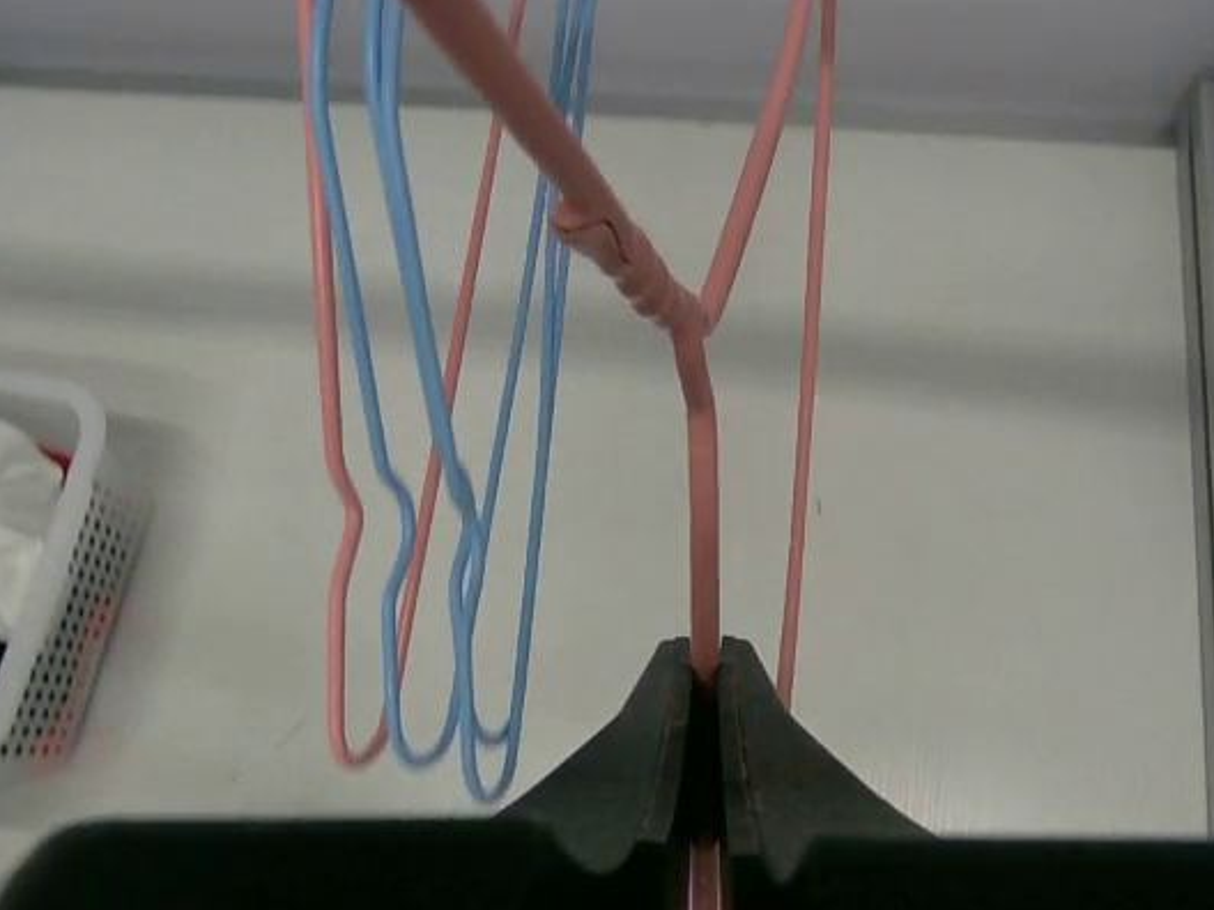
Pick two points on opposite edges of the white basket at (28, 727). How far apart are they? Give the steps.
Physical size ≈ 23.0 cm
Opposite edges: (62, 382), (62, 759)
Size in pixels = 759 - 382 = 377 px
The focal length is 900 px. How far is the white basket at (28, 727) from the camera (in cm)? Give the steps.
Depth = focal length · physical size / size in pixels = 900 · 23.0 / 377 = 54.9 cm
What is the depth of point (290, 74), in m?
0.700
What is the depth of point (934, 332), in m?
0.598
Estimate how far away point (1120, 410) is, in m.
0.574
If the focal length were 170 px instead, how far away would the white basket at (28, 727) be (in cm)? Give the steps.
Depth = focal length · physical size / size in pixels = 170 · 23.0 / 377 = 10.4 cm
